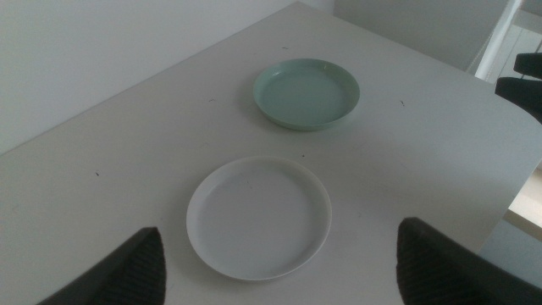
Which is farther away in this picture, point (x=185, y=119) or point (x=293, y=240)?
Point (x=185, y=119).
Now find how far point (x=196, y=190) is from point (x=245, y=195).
About 6.9 centimetres.
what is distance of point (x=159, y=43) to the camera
About 68.2 centimetres.
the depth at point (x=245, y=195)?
About 54.5 centimetres.
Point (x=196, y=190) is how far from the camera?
About 52.6 centimetres.
